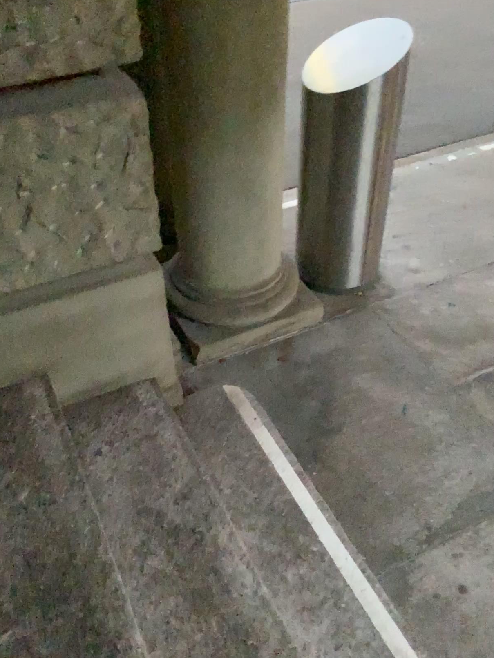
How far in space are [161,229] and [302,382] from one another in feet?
2.57

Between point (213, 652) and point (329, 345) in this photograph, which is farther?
point (329, 345)

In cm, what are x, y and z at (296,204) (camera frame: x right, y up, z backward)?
(20, 50, -261)

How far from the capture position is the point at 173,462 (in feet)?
6.01

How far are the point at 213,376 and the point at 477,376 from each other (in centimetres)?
99

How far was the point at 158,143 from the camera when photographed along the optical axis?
7.63 ft

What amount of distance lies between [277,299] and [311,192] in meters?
0.44

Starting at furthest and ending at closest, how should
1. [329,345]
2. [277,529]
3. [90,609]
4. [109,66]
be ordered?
[329,345]
[277,529]
[109,66]
[90,609]

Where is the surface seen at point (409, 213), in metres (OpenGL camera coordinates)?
(0.84, 0.60, -3.37)

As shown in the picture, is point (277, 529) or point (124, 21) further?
point (277, 529)

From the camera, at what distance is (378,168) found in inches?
99.7

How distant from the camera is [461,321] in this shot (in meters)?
2.72

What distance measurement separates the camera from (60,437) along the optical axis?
171cm

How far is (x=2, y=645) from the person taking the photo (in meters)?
1.30

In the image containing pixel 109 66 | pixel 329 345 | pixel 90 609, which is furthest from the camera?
pixel 329 345

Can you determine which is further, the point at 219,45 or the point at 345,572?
the point at 219,45

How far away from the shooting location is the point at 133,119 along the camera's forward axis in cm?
150

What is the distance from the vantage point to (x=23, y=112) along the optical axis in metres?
1.40

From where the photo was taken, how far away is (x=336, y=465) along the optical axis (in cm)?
220

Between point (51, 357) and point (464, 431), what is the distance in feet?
4.65

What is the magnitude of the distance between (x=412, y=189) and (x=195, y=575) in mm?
2612

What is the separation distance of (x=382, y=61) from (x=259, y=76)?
51 centimetres

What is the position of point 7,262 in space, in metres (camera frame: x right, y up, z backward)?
(-0.59, 0.16, -1.58)
